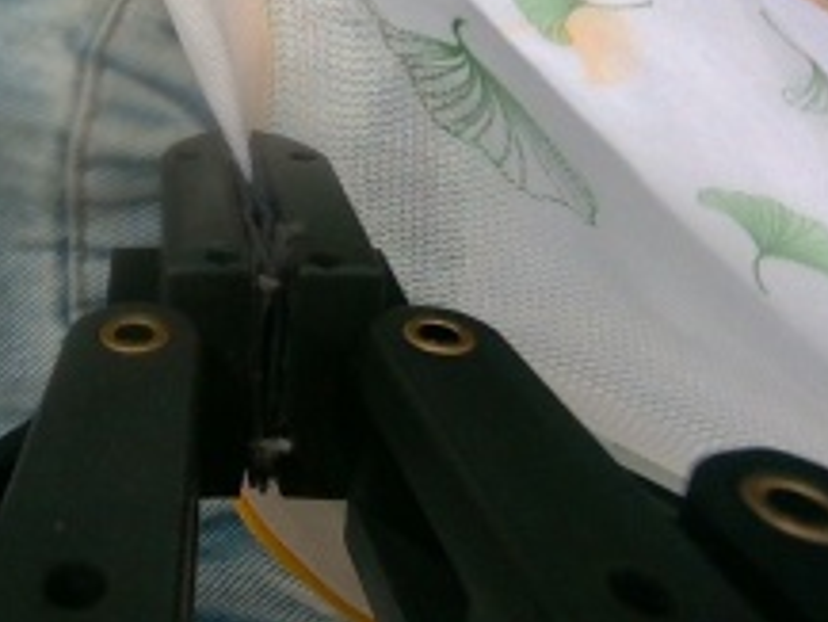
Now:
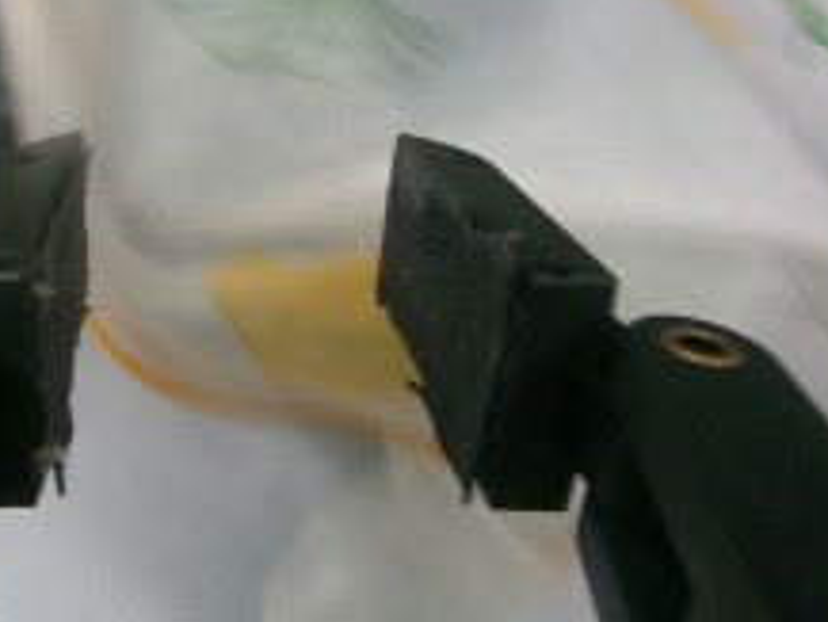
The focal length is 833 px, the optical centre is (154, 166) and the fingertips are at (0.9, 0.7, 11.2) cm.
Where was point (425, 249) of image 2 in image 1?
[681, 529]
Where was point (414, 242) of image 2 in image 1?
[679, 525]
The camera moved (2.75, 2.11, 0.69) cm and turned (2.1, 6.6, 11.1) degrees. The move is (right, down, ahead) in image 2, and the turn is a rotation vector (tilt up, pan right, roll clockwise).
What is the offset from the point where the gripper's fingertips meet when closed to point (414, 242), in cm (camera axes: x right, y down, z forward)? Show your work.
In image 1: (679, 525)
Lens distortion: small
Corrected for the turn = (679, 525) rotated by (-2.1, -6.6, -11.1) degrees = (617, 442)
Shift in x = 617 - 414 = 203 px
Pixels from centre = 617 - 154 = 463 px
Depth = (focal length * move right - pixels from centre * move ahead) / shift = (833 * 2.75 - 463 * 0.69) / 203 = (2290.75 - 319.47) / 203 = 1971.28 / 203 = 9.7 cm
Right of the camera = (x - centre x) * depth / focal length = (414 - 154) * 9.7 / 833 = 3.0 cm
Down from the camera = (y - centre y) * depth / focal length = (242 - 166) * 9.7 / 833 = 0.9 cm
Offset = (right, down, depth) - fingertips = (3.0, 0.9, 9.7) - (0.9, 0.7, 11.2) = (2.1, 0.2, -1.5) cm
Would closing now pinch that exact spot? maybe
